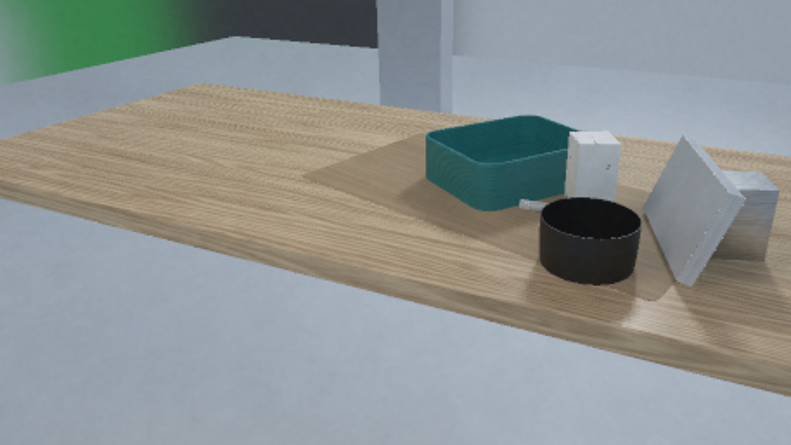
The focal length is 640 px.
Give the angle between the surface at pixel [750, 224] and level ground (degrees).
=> 90 deg
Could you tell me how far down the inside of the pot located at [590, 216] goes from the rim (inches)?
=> 1.8 inches
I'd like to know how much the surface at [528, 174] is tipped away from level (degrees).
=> 90 deg
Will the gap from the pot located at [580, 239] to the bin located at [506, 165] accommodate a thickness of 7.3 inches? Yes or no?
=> no
